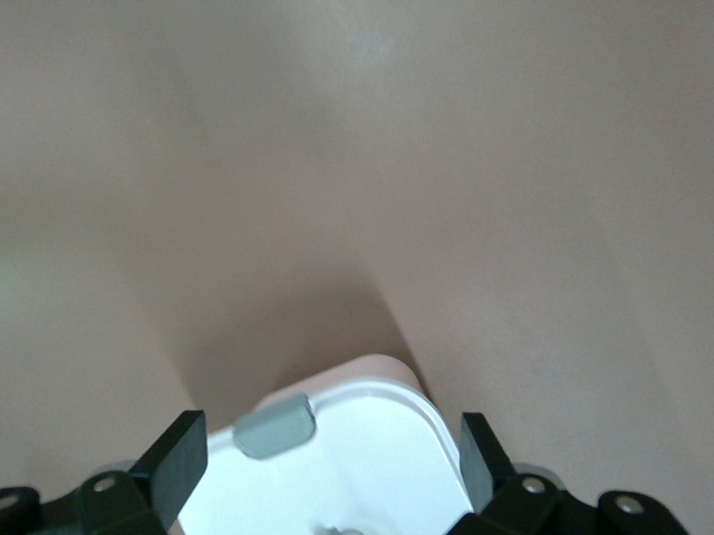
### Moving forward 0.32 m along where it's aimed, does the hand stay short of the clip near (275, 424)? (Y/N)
N.

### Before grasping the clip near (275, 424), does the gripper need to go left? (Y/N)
Y.

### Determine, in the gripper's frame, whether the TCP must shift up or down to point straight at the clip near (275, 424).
Down.

